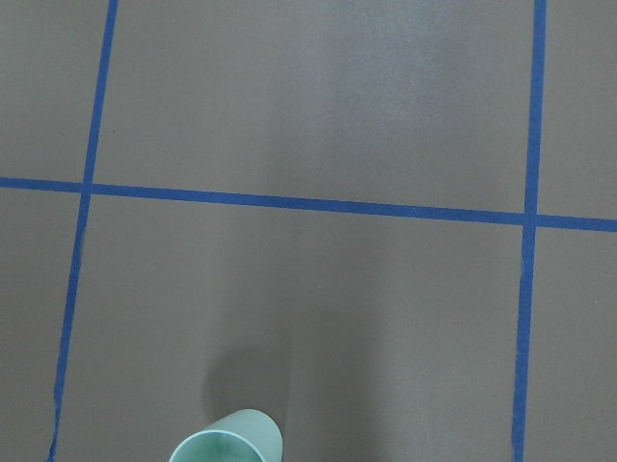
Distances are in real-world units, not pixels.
Query: What's the as-the-crow-flies distance from point column 321, row 105 to point column 187, row 186? Tell me briefly.
Result: ~14.5 cm
Query: What is the Euclidean distance between point column 123, row 397 and point column 341, row 162? Tell me briefly.
Result: About 29.2 cm.
Query: Report the depth value at point column 161, row 387. Tell me briefly.
Result: 40.3 cm or so.
